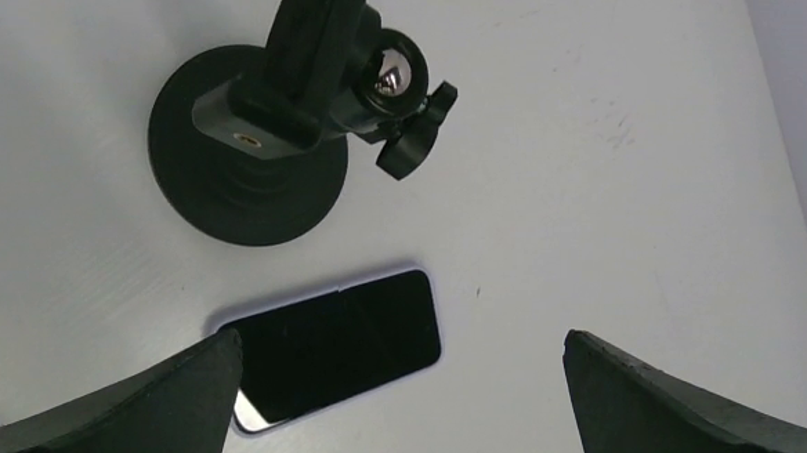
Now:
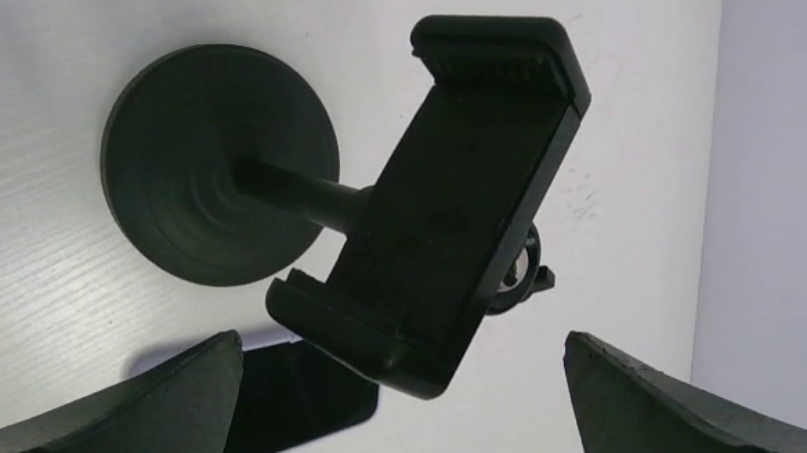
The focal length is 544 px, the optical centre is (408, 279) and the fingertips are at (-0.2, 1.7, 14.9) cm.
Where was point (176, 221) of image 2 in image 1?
[220, 200]
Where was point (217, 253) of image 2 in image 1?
[267, 216]
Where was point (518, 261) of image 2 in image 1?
[397, 66]
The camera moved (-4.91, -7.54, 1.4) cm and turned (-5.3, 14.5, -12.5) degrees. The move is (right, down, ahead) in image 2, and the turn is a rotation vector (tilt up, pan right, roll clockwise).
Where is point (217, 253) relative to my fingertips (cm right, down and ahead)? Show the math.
Match in image 1: (267, 216)
Lens distortion: small
Corrected for the turn = (267, 216) rotated by (5.3, -14.5, 12.5) degrees = (129, 106)
Disparity in y = 106 - 253 = -147 px
Pixels from centre = 106 - 279 = -173 px
Depth = (focal length * move down - pixels from centre * move ahead) / disparity = (544 * (-7.54) - (-173) * 1.4) / (-147) = (-4101.76 - (-242.2)) / (-147) = -3859.56 / (-147) = 26.3 cm
Right of the camera = (x - centre x) * depth / focal length = (217 - 408) * 26.3 / 544 = -9.2 cm
Down from the camera = (y - centre y) * depth / focal length = (253 - 279) * 26.3 / 544 = -1.3 cm
Offset = (right, down, depth) - fingertips = (-9.2, -1.3, 26.3) - (-0.2, 1.7, 14.9) = (-9.0, -3.0, 11.4) cm
If I closed now, would that point be between the fingertips? no
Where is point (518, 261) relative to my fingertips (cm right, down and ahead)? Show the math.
Match in image 1: (397, 66)
Lens distortion: small
Corrected for the turn = (397, 66) rotated by (5.3, -14.5, 12.5) degrees = (310, -14)
Disparity in y = -14 - 261 = -275 px
Pixels from centre = -14 - 279 = -293 px
Depth = (focal length * move down - pixels from centre * move ahead) / disparity = (544 * (-7.54) - (-293) * 1.4) / (-275) = (-4101.76 - (-410.2)) / (-275) = -3691.56 / (-275) = 13.4 cm
Right of the camera = (x - centre x) * depth / focal length = (518 - 408) * 13.4 / 544 = 2.7 cm
Down from the camera = (y - centre y) * depth / focal length = (261 - 279) * 13.4 / 544 = -0.4 cm
Offset = (right, down, depth) - fingertips = (2.7, -0.4, 13.4) - (-0.2, 1.7, 14.9) = (2.9, -2.1, -1.5) cm
If I closed now, would that point be between the fingertips? no
